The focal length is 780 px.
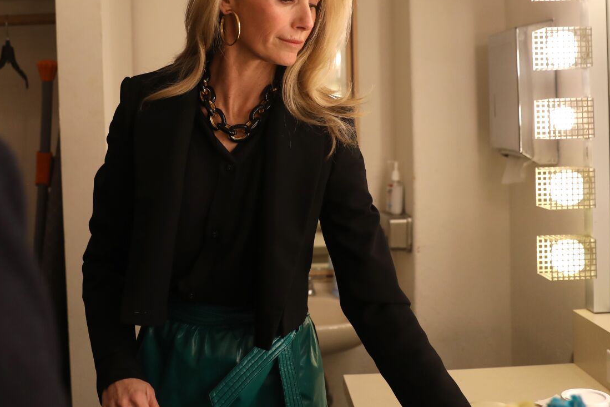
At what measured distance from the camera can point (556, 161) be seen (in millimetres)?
2380

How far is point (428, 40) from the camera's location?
109 inches

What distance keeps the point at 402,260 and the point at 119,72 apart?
4.09 ft

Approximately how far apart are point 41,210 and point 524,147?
1.63 meters

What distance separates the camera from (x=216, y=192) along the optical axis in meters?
1.43

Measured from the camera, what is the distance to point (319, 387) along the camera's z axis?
1477 mm

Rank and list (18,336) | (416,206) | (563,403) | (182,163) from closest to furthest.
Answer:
(18,336) → (563,403) → (182,163) → (416,206)

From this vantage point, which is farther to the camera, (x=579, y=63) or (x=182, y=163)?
(x=579, y=63)

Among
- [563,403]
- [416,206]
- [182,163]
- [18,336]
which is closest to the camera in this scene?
[18,336]

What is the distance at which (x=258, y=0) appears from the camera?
1.46 m

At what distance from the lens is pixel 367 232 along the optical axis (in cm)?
145

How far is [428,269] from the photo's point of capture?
9.39ft

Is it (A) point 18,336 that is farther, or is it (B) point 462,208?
(B) point 462,208

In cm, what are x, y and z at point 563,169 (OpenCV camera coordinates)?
(68, -9, 212)

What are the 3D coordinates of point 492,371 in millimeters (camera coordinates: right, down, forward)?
(482, 432, 2110)

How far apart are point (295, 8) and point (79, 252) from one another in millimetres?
1262

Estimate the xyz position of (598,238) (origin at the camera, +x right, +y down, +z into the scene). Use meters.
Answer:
(0.78, 0.09, 2.17)

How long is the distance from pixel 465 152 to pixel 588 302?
31.4 inches

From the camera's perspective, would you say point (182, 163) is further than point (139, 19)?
No

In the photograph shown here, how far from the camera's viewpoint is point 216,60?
60.7 inches

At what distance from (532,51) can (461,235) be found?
87 centimetres

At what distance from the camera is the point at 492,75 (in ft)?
8.67

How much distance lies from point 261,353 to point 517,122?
4.49 ft
